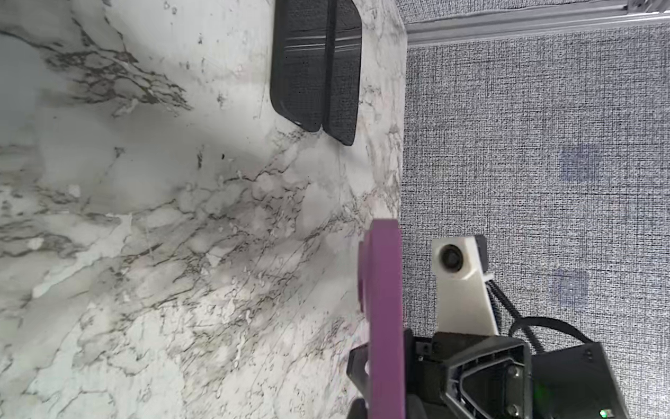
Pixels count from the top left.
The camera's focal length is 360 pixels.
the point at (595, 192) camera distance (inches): 25
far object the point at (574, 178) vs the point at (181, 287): point at (574, 178)
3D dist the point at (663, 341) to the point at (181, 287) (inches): 32
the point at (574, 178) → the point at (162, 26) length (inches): 29
